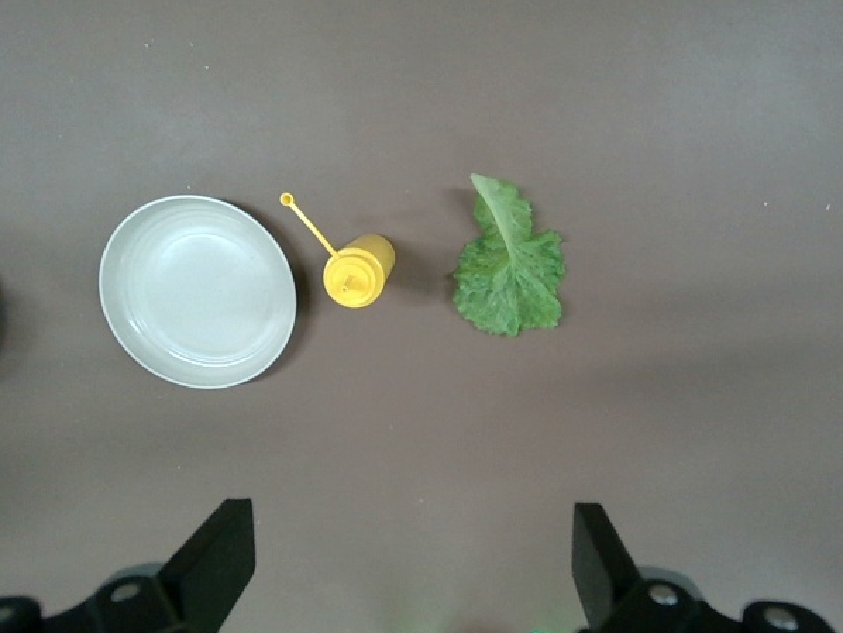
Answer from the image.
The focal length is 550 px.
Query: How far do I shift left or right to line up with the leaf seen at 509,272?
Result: Roughly 6.9 centimetres to the right for the leaf seen at 509,272.
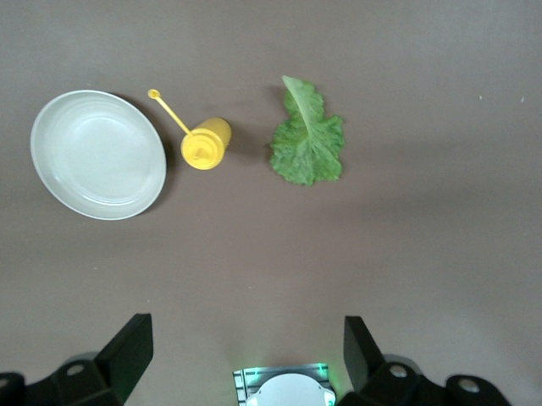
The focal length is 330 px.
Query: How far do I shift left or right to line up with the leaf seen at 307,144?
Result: Roughly 6.6 centimetres to the right for the leaf seen at 307,144.
